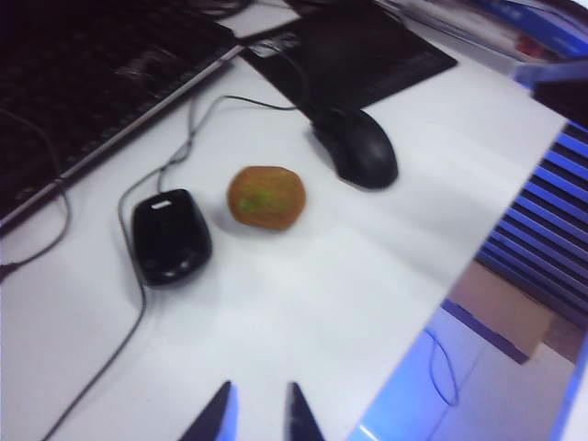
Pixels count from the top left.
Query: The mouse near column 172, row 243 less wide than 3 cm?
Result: no
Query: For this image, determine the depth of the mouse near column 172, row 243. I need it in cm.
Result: 31.5
